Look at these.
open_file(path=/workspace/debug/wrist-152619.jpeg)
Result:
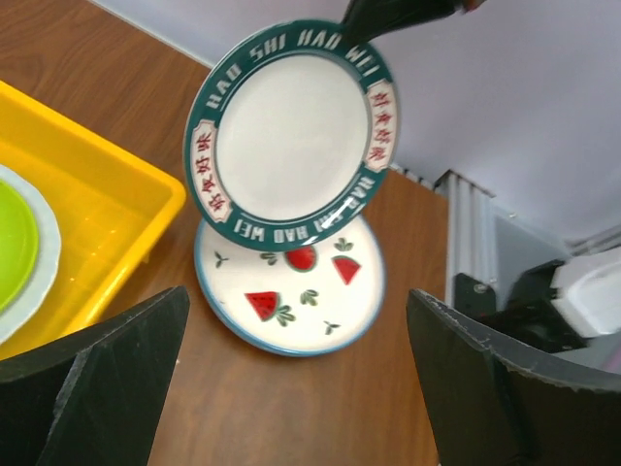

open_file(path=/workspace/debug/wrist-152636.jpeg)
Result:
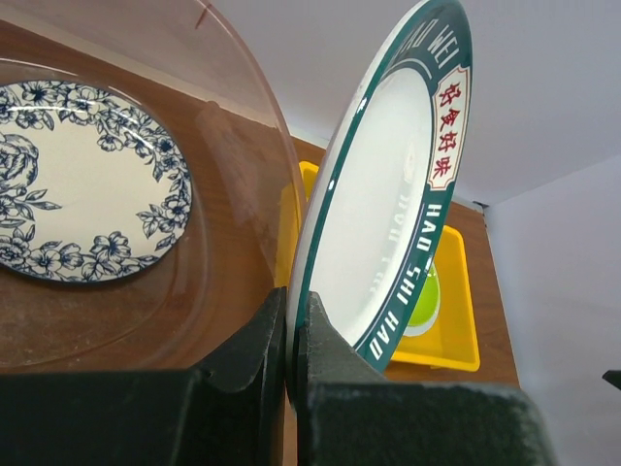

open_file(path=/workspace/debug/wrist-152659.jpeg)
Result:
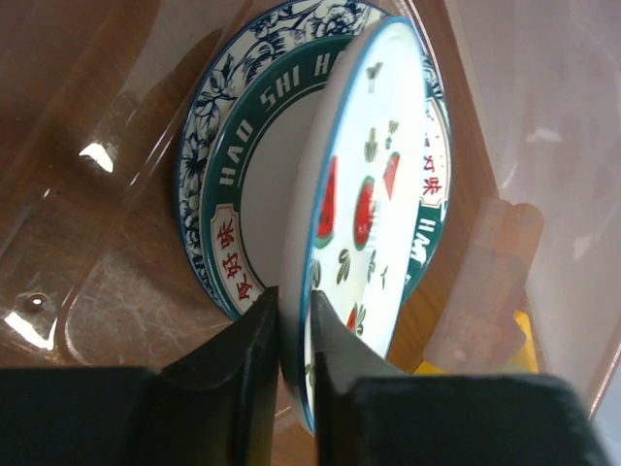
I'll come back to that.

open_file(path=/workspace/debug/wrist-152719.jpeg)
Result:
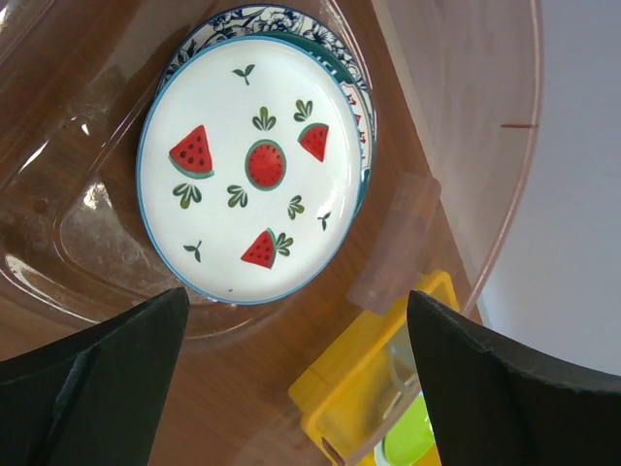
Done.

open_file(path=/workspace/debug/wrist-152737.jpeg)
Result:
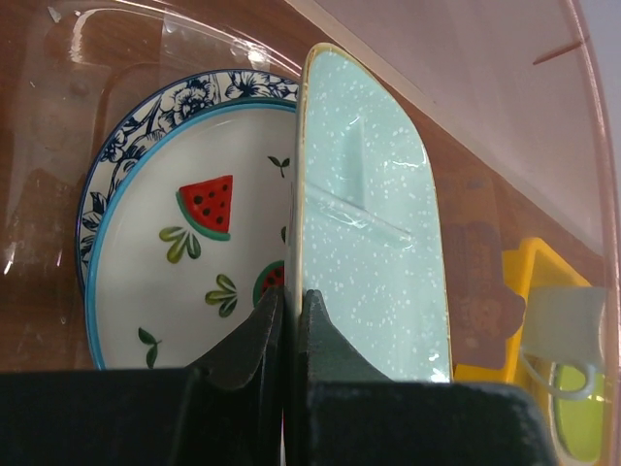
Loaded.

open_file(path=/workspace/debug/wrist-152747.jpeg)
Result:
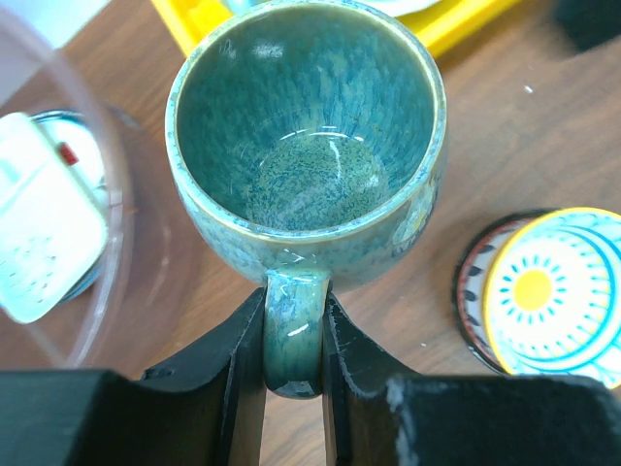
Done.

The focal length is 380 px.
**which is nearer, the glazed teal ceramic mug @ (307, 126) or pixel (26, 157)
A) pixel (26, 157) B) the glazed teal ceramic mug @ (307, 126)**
B

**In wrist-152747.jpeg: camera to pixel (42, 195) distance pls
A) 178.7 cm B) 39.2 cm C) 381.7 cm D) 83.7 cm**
B

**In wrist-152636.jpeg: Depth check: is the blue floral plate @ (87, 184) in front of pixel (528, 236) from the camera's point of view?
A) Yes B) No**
A

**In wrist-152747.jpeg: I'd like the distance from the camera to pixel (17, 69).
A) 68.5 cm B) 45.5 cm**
B

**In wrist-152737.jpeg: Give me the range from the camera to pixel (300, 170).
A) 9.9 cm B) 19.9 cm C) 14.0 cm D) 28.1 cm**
C

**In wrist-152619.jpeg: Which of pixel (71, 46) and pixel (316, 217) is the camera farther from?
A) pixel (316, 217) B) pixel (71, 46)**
B

